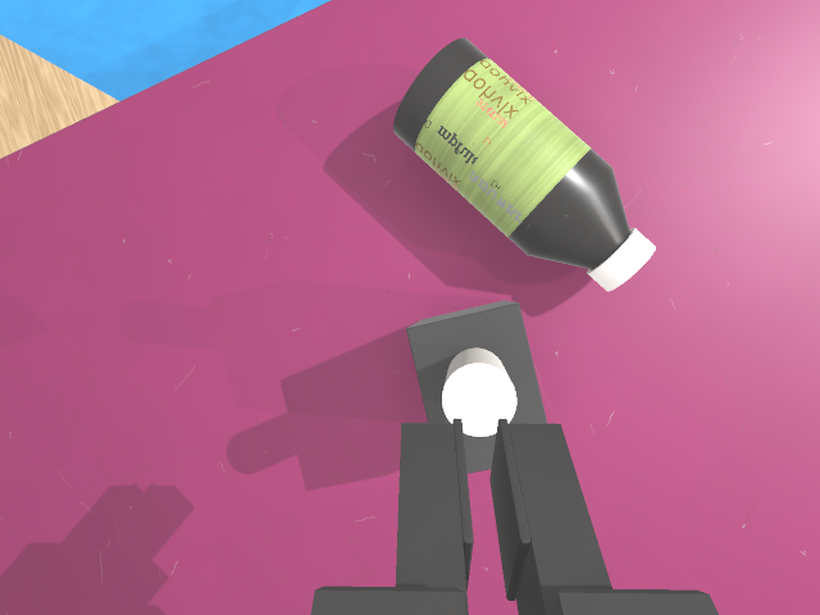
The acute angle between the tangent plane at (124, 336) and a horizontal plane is 0 degrees.
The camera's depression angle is 83 degrees.
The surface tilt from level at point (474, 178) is 50 degrees.
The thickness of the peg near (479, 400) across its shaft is 23 millimetres.
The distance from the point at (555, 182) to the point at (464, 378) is 107 millimetres.
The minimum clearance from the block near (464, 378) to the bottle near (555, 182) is 25 millimetres.
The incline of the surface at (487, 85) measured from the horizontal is 24 degrees.
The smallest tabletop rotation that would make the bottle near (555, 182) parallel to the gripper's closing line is 43 degrees.
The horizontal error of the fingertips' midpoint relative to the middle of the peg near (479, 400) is 2 millimetres.
